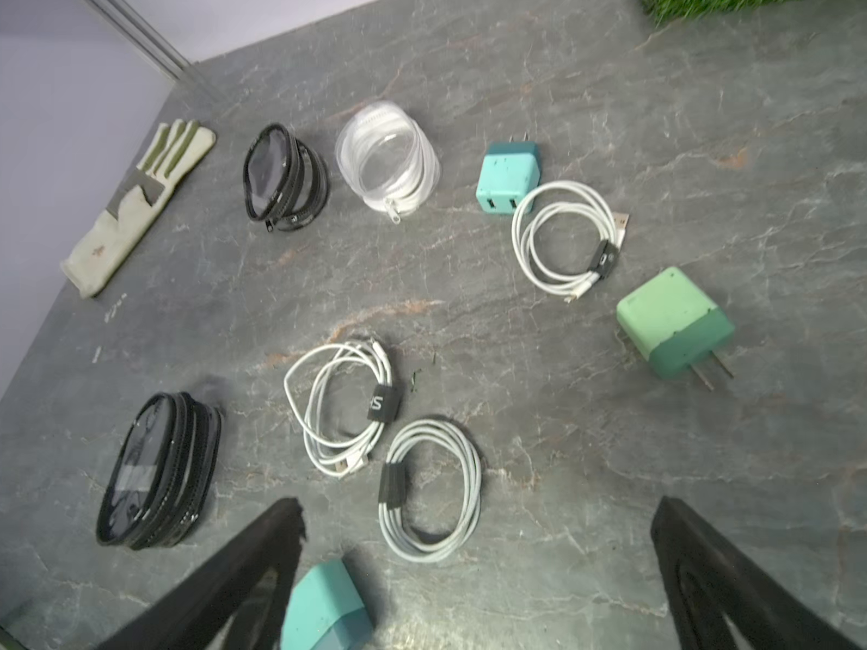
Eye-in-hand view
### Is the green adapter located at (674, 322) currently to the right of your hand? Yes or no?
yes

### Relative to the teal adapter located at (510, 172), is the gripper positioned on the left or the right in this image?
left

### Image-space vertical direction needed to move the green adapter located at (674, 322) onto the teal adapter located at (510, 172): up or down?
up

